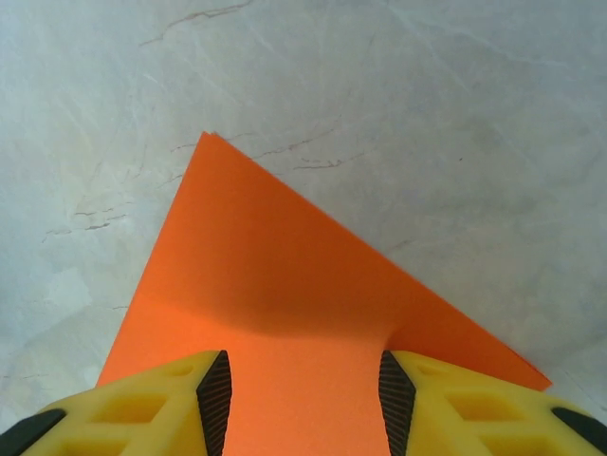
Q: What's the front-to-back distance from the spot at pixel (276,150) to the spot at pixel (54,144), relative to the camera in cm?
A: 2.2 centimetres
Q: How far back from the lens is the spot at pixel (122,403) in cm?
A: 7.0 centimetres
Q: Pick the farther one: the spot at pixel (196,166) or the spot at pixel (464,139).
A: The spot at pixel (196,166)
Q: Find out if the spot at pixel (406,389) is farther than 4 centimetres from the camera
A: Yep
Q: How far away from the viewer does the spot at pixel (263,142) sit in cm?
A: 8.6 centimetres
